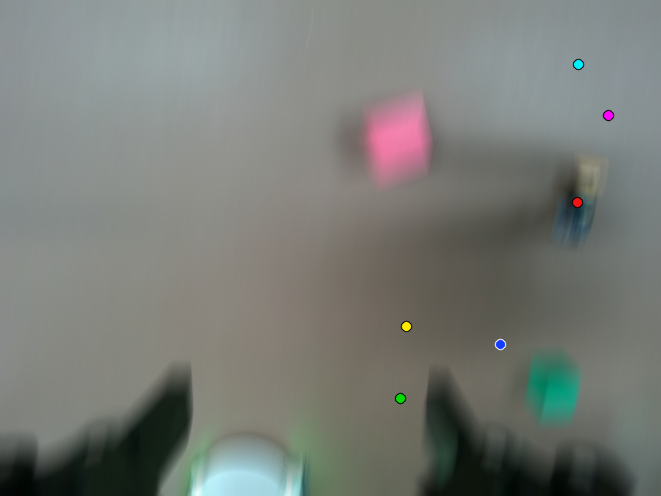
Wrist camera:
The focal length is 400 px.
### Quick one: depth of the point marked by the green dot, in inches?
25.3

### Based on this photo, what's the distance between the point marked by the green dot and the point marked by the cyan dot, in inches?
20.5

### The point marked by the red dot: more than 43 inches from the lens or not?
no

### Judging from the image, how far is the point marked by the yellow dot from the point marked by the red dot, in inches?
11.0

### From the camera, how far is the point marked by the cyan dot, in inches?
18.4

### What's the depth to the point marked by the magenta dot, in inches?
19.3

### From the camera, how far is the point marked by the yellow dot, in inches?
23.3

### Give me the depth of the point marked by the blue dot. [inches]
24.1

